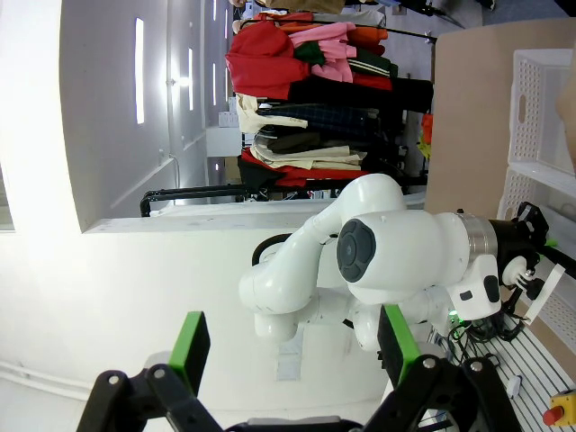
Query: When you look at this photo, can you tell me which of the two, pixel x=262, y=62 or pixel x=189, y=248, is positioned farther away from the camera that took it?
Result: pixel x=189, y=248
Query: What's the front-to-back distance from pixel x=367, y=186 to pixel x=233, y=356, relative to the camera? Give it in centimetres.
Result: 173
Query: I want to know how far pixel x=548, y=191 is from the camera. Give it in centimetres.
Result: 46
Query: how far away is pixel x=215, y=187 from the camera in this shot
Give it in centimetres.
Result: 209
